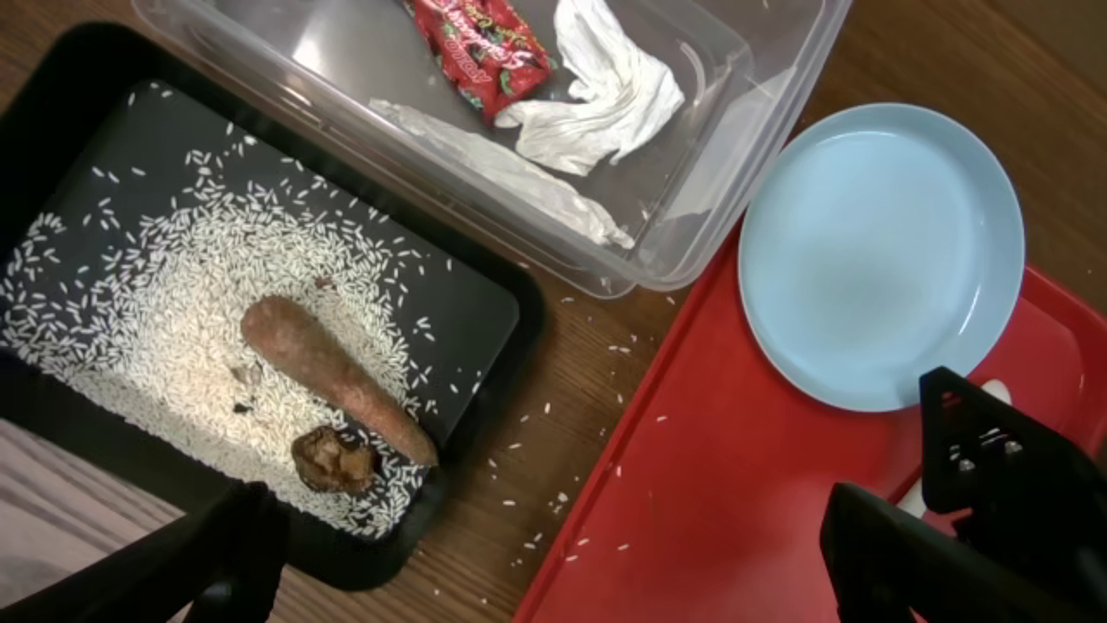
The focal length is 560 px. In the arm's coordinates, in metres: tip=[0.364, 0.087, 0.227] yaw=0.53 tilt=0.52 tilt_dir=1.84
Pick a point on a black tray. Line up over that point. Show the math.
Black tray: pixel (101, 61)
Spot straight below the gripper: (493, 387)
Offset right in the image: about -0.207 m
Offset up in the image: about 0.170 m
Image right, in the arm's axes = (cos(yaw), sin(yaw)) = (cos(0.53), sin(0.53)) = (0.863, 0.506)
Image up, in the arm's axes = (-sin(yaw), cos(yaw)) = (-0.506, 0.863)
Move = offset right * image right + offset up * image up = -0.207 * (0.863, 0.506) + 0.170 * (-0.506, 0.863) = (-0.265, 0.042) m
Goal = tip + move = (0.364, 0.087) + (-0.265, 0.042) = (0.099, 0.129) m
Length of the move = sqrt((-0.265)^2 + 0.042^2) = 0.268 m
Lined up already (within 0.02 m)? 0.268 >= 0.02, so no
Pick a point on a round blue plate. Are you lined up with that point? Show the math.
Round blue plate: pixel (883, 250)
Spot straight below the gripper: (493, 387)
Offset right in the image: about 0.247 m
Offset up in the image: about 0.088 m
Image right, in the arm's axes = (cos(yaw), sin(yaw)) = (cos(0.53), sin(0.53)) = (0.863, 0.506)
Image up, in the arm's axes = (-sin(yaw), cos(yaw)) = (-0.506, 0.863)
Move = offset right * image right + offset up * image up = 0.247 * (0.863, 0.506) + 0.088 * (-0.506, 0.863) = (0.169, 0.201) m
Goal = tip + move = (0.364, 0.087) + (0.169, 0.201) = (0.533, 0.288) m
Length of the move = sqrt(0.169^2 + 0.201^2) = 0.263 m
Lined up (within 0.02 m)? 0.263 >= 0.02, so no
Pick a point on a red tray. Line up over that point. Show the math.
Red tray: pixel (729, 456)
Spot straight below the gripper: (493, 387)
Offset right in the image: about 0.146 m
Offset up in the image: about -0.043 m
Image right, in the arm's axes = (cos(yaw), sin(yaw)) = (cos(0.53), sin(0.53)) = (0.863, 0.506)
Image up, in the arm's axes = (-sin(yaw), cos(yaw)) = (-0.506, 0.863)
Move = offset right * image right + offset up * image up = 0.146 * (0.863, 0.506) + (-0.043) * (-0.506, 0.863) = (0.148, 0.037) m
Goal = tip + move = (0.364, 0.087) + (0.148, 0.037) = (0.512, 0.124) m
Length of the move = sqrt(0.148^2 + 0.037^2) = 0.153 m
Lined up already (within 0.02 m)? 0.153 >= 0.02, so no
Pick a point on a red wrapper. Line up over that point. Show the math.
Red wrapper: pixel (490, 54)
Spot straight below the gripper: (493, 387)
Offset right in the image: about -0.006 m
Offset up in the image: about 0.186 m
Image right, in the arm's axes = (cos(yaw), sin(yaw)) = (cos(0.53), sin(0.53)) = (0.863, 0.506)
Image up, in the arm's axes = (-sin(yaw), cos(yaw)) = (-0.506, 0.863)
Move = offset right * image right + offset up * image up = -0.006 * (0.863, 0.506) + 0.186 * (-0.506, 0.863) = (-0.099, 0.157) m
Goal = tip + move = (0.364, 0.087) + (-0.099, 0.157) = (0.265, 0.244) m
Length of the move = sqrt((-0.099)^2 + 0.157^2) = 0.186 m
Lined up already (within 0.02 m)? 0.186 >= 0.02, so no
